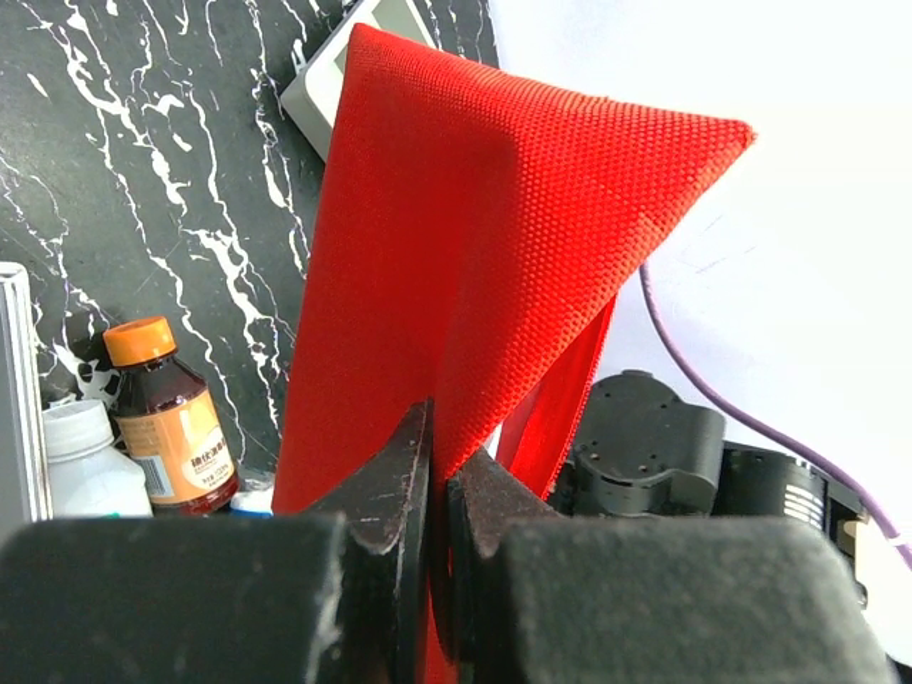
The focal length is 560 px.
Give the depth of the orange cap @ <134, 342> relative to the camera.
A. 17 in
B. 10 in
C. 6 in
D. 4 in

B. 10 in

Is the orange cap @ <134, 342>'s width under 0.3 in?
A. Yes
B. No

B. No

